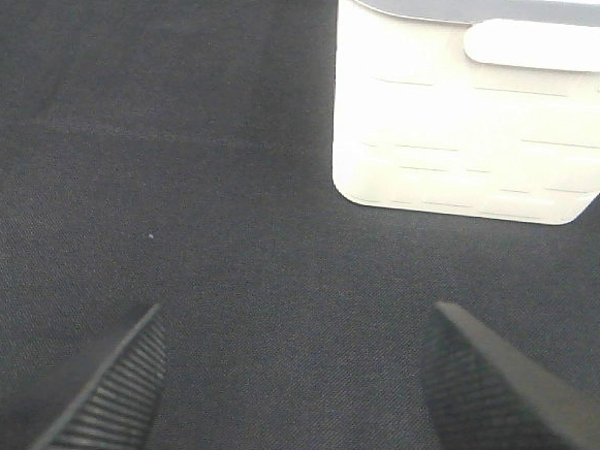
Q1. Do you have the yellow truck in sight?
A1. No.

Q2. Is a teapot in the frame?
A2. No.

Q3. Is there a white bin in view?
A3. Yes.

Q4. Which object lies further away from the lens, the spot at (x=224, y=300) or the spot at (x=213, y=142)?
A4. The spot at (x=213, y=142).

